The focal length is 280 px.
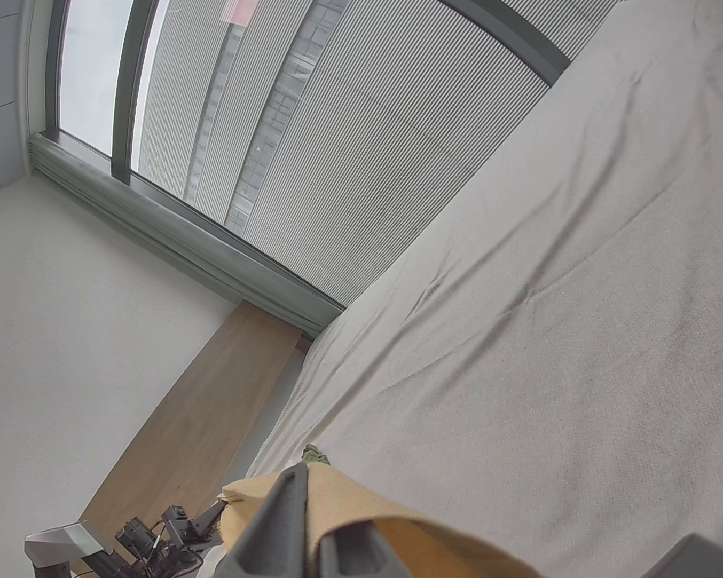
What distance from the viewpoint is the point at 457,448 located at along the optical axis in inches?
11.55

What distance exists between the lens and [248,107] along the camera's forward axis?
3.419ft

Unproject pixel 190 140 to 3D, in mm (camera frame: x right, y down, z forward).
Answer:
(-823, -787, 1157)

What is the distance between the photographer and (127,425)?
0.784 meters

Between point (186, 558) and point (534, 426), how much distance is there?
1.669 feet

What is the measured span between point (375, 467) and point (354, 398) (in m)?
0.234

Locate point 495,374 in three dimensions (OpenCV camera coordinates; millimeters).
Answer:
(170, 102, 325)

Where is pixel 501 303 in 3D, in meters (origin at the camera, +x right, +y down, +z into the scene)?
(0.207, 0.018, 0.398)

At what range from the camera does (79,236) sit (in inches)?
44.80

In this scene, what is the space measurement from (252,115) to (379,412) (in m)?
1.256

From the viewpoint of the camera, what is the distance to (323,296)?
4.972ft

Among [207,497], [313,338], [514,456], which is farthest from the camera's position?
[313,338]

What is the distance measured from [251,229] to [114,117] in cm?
105.2

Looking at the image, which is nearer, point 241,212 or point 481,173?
point 481,173

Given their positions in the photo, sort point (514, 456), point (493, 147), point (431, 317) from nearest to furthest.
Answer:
point (514, 456) < point (431, 317) < point (493, 147)

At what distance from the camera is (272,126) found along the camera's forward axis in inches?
42.71

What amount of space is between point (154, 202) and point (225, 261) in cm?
54.8

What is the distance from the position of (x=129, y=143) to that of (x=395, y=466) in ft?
6.425

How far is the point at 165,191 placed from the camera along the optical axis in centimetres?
135.1

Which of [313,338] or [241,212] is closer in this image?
[241,212]

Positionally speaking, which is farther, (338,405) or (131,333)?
(131,333)

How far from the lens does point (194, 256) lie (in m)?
1.308

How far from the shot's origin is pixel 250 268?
1.318 meters
